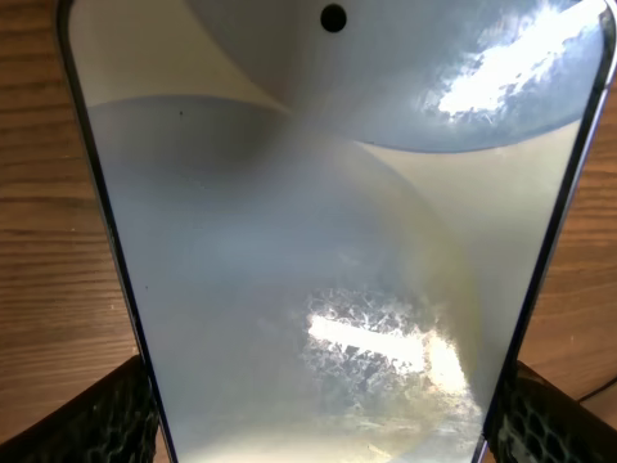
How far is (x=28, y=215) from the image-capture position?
0.16 meters

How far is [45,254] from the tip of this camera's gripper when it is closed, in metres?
0.14

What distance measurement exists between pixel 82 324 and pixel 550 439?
192mm

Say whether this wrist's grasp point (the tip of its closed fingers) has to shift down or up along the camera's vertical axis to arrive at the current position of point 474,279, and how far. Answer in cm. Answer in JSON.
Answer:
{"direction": "up", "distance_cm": 2.5}

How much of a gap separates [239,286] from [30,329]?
16.5 cm

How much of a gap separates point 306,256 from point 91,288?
148 millimetres

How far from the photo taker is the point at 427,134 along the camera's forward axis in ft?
0.20

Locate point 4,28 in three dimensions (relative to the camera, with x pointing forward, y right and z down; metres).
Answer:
(0.126, -0.088, -0.059)

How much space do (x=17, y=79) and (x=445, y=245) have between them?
13.9 cm

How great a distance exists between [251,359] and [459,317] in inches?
1.61

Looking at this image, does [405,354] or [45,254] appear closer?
[405,354]

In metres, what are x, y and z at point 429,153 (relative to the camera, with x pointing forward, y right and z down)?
(0.062, 0.018, -0.012)

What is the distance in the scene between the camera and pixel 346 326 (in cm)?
7.8

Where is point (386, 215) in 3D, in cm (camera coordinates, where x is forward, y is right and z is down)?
(6.8, 1.3, -0.3)

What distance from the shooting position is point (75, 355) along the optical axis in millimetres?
206

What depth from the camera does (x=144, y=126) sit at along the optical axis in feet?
0.21

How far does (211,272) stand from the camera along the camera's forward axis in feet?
0.24

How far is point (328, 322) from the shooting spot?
78 millimetres

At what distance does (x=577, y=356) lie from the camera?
310 millimetres

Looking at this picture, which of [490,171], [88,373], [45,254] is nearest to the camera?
[490,171]

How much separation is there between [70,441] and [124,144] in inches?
1.77

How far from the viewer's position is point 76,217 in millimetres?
165

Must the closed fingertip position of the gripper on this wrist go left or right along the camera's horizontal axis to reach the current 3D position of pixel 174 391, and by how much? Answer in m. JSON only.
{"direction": "left", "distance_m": 0.033}

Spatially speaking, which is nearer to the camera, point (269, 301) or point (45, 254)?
point (269, 301)

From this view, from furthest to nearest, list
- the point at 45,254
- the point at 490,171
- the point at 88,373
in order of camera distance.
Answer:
the point at 88,373, the point at 45,254, the point at 490,171

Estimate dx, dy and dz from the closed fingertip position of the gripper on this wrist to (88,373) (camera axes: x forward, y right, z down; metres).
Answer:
(0.120, -0.115, 0.037)

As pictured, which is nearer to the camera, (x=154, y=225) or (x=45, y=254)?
(x=154, y=225)
